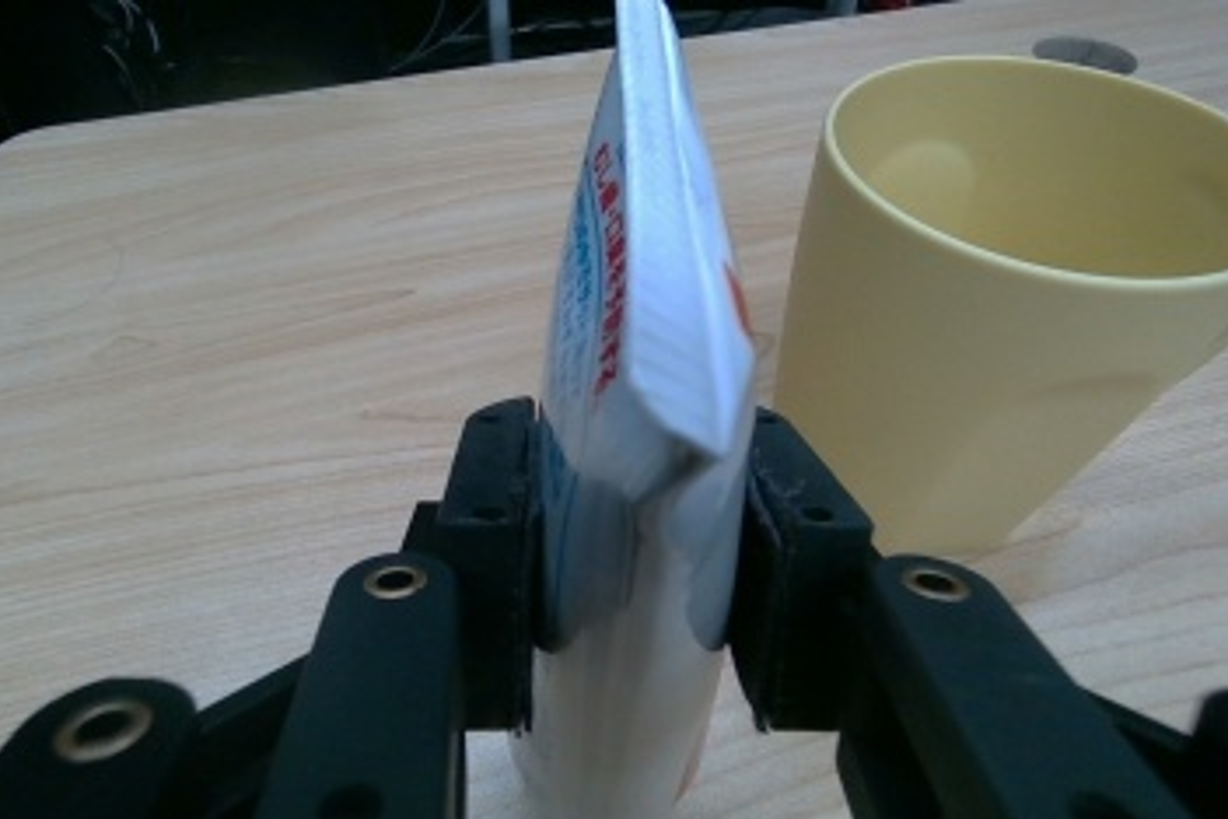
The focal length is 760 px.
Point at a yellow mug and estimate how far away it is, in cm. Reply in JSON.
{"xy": [1009, 299], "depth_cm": 13.0}
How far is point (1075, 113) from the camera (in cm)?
17.6
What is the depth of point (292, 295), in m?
0.282
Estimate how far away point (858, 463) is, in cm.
18.2
